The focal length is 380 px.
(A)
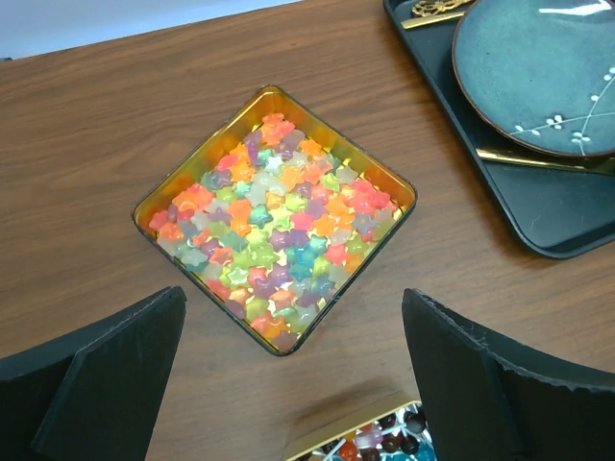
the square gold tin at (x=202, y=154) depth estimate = 32 cm.
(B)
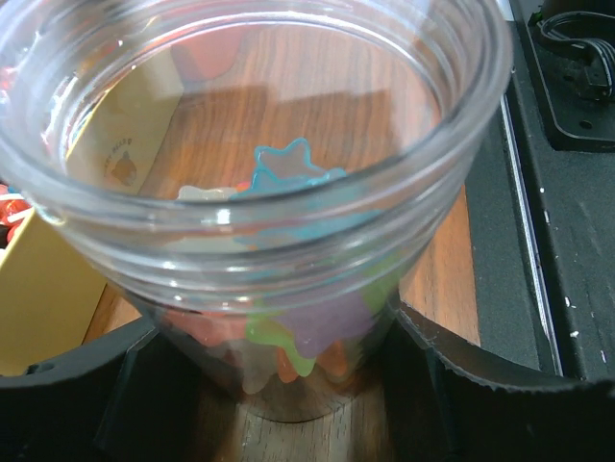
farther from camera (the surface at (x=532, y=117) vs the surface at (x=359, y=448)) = The surface at (x=532, y=117).
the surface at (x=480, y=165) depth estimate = 22 cm.
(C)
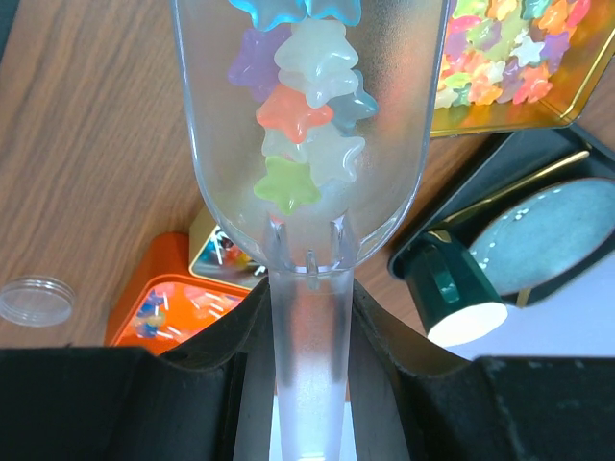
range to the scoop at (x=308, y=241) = 10 cm.
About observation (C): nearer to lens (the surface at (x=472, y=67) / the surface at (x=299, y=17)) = The surface at (x=299, y=17).
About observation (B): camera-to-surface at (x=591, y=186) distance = 18 cm.
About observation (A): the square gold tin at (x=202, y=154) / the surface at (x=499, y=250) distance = 28 cm.
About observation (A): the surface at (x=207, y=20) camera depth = 42 cm.
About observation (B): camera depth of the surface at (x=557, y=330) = 15 cm.
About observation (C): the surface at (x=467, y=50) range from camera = 28 cm.
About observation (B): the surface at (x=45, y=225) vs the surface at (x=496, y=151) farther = The surface at (x=496, y=151).
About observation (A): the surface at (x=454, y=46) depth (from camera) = 38 cm.
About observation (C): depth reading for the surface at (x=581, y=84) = 29 cm.
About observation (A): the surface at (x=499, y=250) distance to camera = 34 cm.
